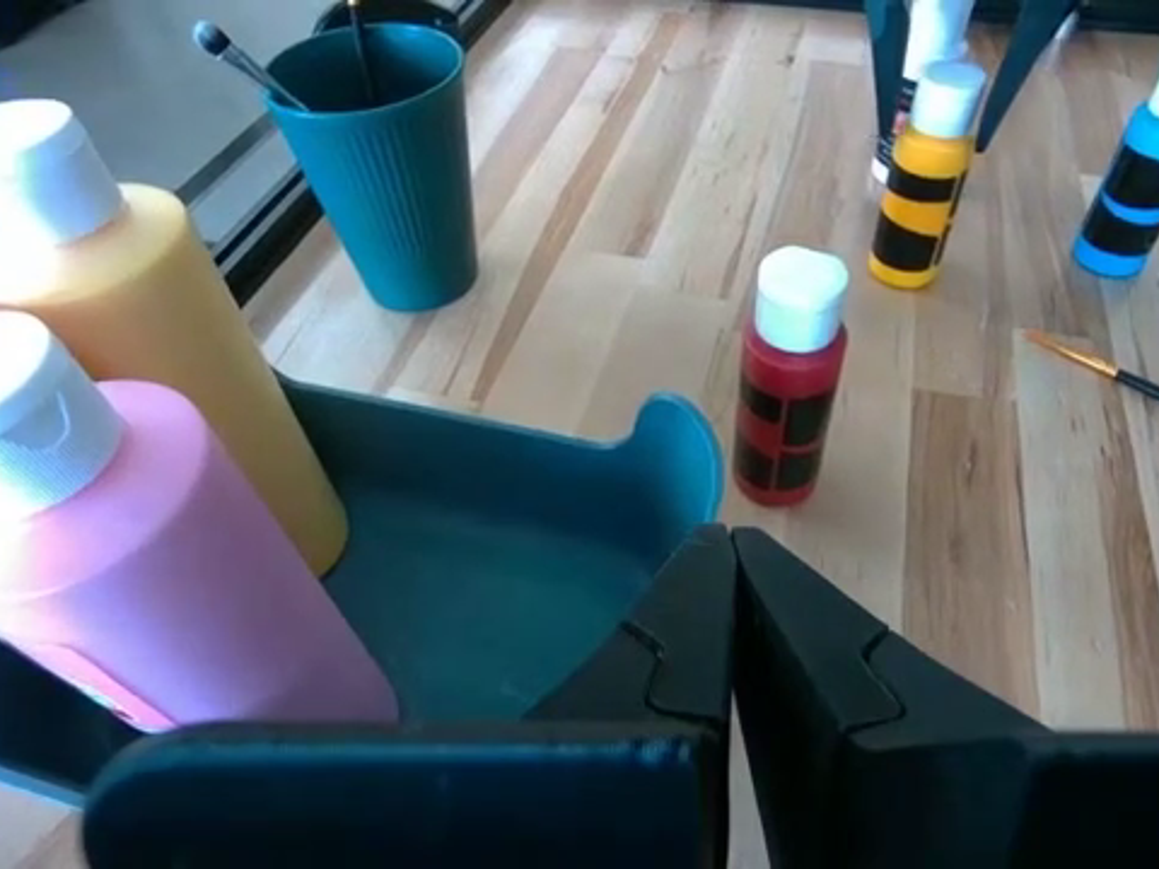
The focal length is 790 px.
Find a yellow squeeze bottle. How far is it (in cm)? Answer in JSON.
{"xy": [88, 257], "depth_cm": 17.5}
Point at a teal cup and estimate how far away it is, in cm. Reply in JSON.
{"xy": [377, 148], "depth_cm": 30.1}
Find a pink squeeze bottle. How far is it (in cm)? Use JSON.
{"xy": [92, 534], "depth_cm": 13.0}
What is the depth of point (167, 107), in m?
2.37
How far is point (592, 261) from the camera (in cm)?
39.8
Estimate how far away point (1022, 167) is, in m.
0.45
